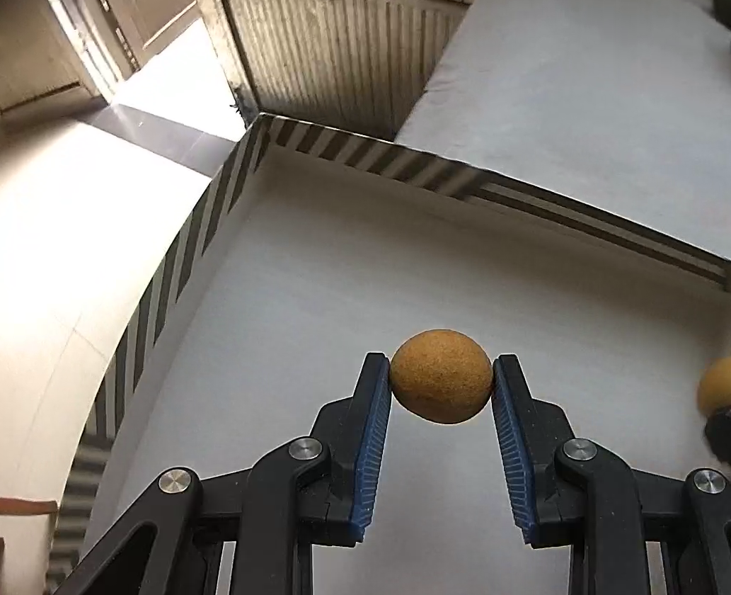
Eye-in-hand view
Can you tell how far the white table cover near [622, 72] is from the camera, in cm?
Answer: 21.0cm.
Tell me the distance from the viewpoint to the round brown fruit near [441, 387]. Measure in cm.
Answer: 11.0cm.
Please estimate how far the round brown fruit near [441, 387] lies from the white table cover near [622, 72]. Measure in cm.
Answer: 23.5cm.
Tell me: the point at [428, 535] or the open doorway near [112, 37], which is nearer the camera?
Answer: The point at [428, 535].
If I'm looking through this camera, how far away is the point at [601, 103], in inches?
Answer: 7.9in.
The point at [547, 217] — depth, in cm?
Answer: 15.5cm.
